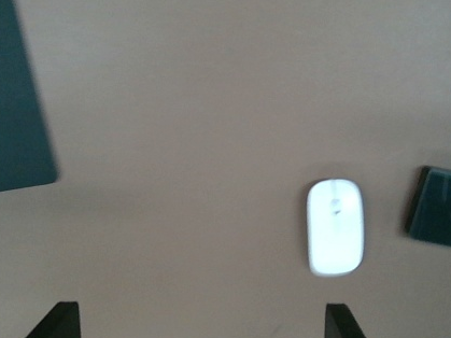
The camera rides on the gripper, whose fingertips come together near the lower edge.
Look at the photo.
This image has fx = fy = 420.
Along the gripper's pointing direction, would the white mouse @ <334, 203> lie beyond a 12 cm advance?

yes

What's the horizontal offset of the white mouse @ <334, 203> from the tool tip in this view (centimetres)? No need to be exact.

right by 12 cm

